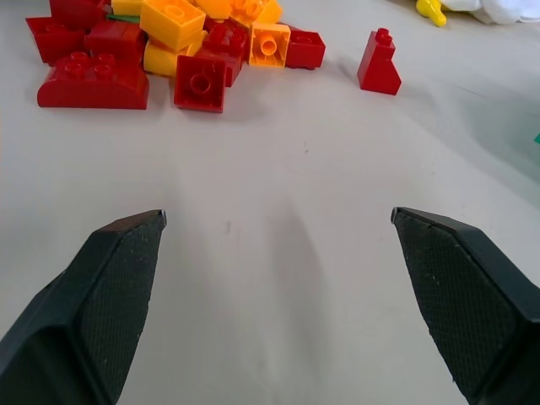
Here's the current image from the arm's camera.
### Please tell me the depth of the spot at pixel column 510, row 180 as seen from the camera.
7.9 in, roughly.

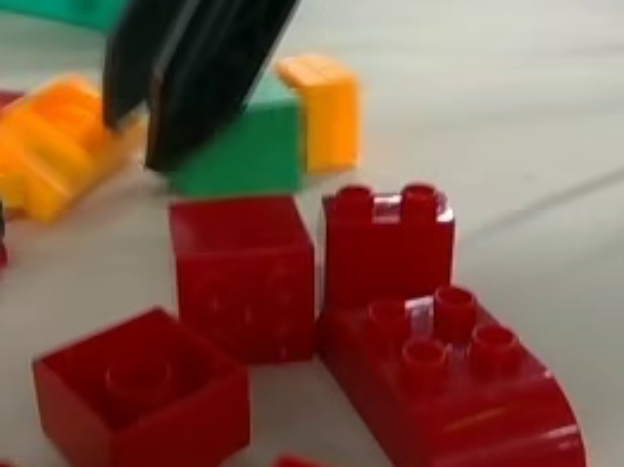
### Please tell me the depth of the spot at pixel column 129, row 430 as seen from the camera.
6.6 in, roughly.

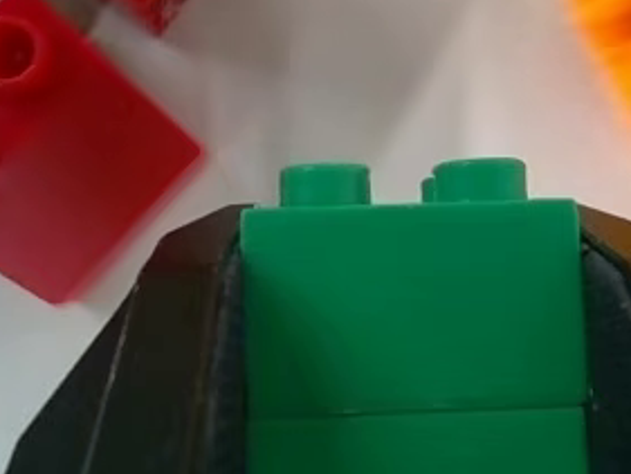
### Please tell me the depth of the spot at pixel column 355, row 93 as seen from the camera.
5.3 in, roughly.

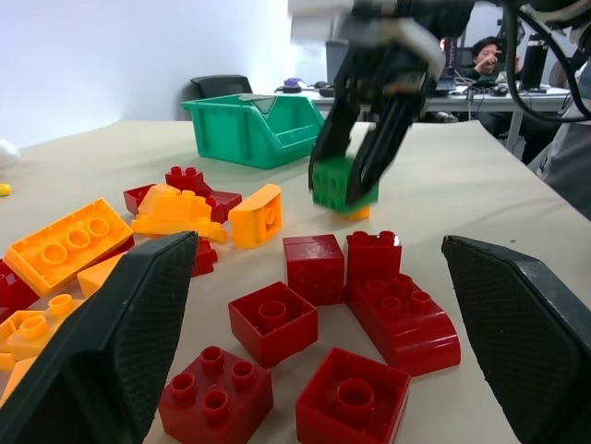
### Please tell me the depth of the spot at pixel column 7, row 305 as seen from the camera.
7.9 in, roughly.

